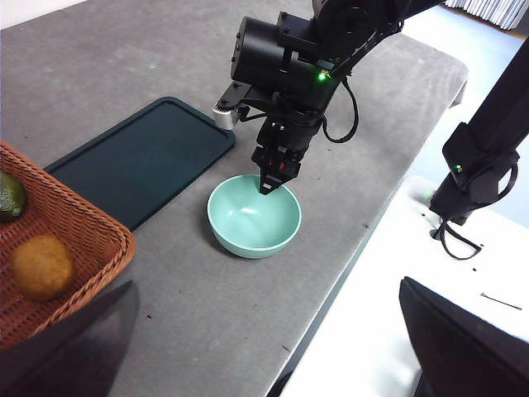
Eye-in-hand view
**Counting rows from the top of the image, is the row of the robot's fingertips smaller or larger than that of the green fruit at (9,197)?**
larger

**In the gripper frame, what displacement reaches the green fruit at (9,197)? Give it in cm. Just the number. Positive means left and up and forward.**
[30.4, -8.0, 30.5]

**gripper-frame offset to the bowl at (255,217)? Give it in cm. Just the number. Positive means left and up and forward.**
[2.2, -13.6, 37.6]

